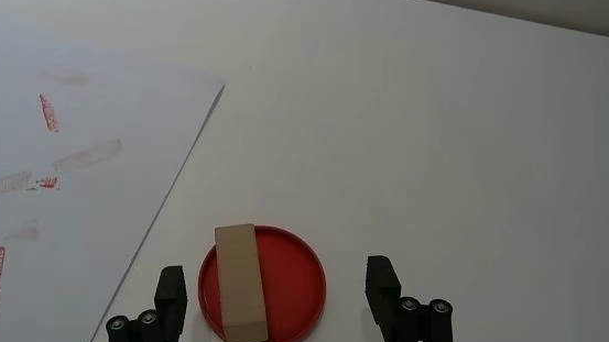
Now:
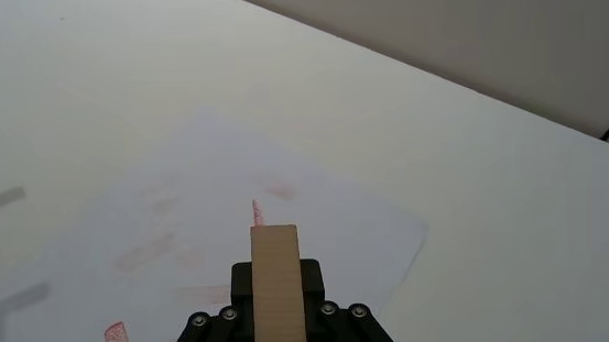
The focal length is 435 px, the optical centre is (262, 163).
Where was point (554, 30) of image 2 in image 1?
out of view
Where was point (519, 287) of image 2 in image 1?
[315, 116]
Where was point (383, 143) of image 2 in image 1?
[179, 23]
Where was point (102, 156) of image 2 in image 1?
out of view
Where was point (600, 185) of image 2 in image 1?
[378, 22]
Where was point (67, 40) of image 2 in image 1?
out of view
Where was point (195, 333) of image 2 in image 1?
on the gripper
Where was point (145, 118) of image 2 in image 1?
out of view
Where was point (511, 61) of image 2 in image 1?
out of view
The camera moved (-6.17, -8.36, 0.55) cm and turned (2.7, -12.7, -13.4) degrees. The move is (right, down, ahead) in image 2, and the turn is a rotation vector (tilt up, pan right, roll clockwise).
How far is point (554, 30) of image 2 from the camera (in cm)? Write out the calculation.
In image 1: out of view, so can't triangulate
Depth ≈ 32.3 cm
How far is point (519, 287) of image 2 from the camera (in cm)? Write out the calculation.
In image 1: (315, 116)
Lens distortion: small
With the camera's turn undone = (315, 116) rotated by (-2.7, 12.7, 13.4) degrees = (424, 160)
Parallax in y = 160 - 287 = -127 px
Pixels from centre = 160 - 163 = -3 px
Depth = (focal length · move down - pixels from centre · move ahead) / parallax = (435 · (-8.36) - (-3) · 0.55) / (-127) = (-3636.6 - (-1.65)) / (-127) = -3634.95 / (-127) = 28.6 cm
